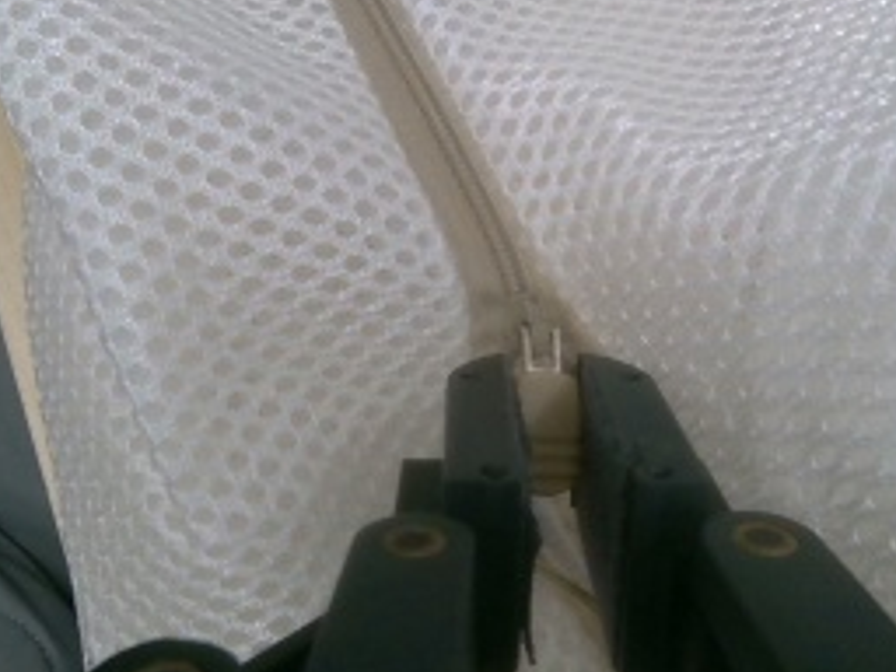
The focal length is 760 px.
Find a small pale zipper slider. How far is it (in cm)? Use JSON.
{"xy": [547, 386], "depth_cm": 9.7}
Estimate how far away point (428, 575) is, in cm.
6.5
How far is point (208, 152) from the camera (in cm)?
9.6
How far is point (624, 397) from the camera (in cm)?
8.9
